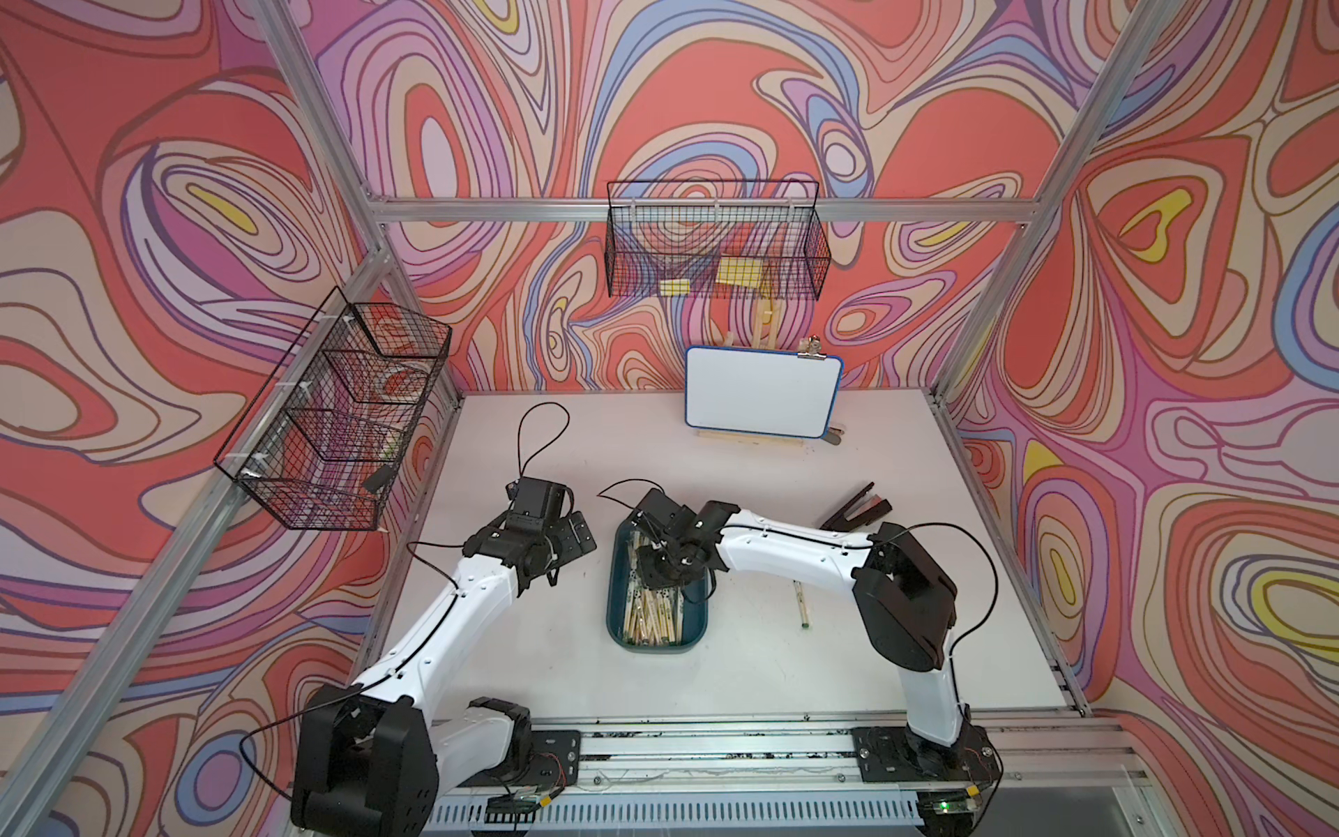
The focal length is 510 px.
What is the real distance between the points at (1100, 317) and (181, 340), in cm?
124.1
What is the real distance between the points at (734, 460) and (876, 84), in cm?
69.7
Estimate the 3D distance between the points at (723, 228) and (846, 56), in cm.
31.4
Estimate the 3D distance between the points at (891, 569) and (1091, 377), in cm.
55.3
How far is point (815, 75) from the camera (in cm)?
78.5
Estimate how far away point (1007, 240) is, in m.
0.97
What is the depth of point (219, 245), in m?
0.63
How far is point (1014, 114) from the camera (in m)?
0.81
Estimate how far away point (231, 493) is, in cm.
61.1
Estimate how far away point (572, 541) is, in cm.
77.1
